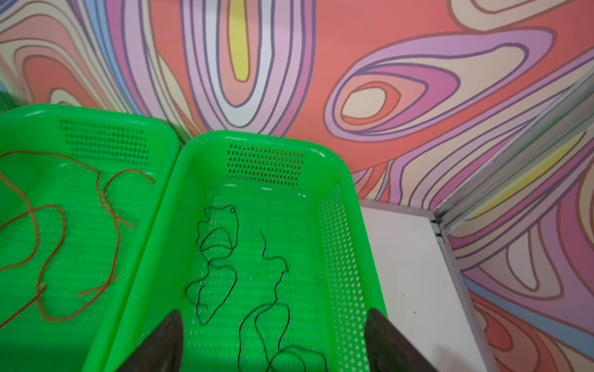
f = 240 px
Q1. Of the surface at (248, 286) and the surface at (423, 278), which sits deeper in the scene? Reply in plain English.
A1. Farther: the surface at (423, 278)

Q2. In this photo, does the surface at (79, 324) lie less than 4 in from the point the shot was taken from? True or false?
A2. false

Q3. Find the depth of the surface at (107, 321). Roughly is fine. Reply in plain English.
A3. About 8 in.

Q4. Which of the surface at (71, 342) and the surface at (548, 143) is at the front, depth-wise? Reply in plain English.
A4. The surface at (71, 342) is closest.

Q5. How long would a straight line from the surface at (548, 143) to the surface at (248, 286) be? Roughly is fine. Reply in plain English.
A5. Straight line: 18 in.

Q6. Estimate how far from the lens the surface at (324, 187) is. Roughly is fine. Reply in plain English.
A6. 17 in from the camera.

